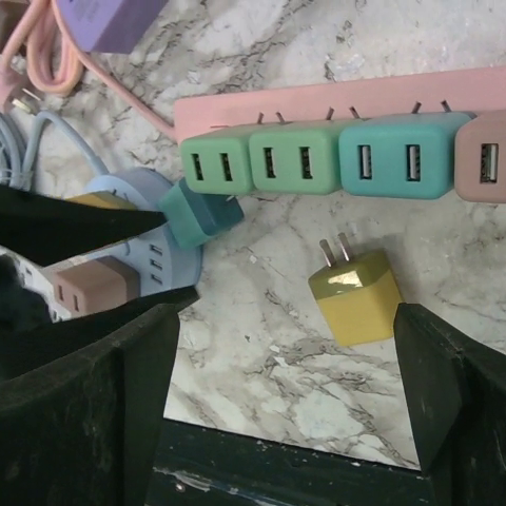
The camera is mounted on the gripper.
Q1. If the loose yellow plug at 356,296 started tipping sideways toward the pink-brown plug at 85,290, which side of the loose yellow plug at 356,296, right or left as the camera sees it, would need a brace?
A1. left

Q2. To nudge the pink-brown plug at 85,290 with the gripper, which way should the gripper head, right or left, from the camera's view?
A2. left

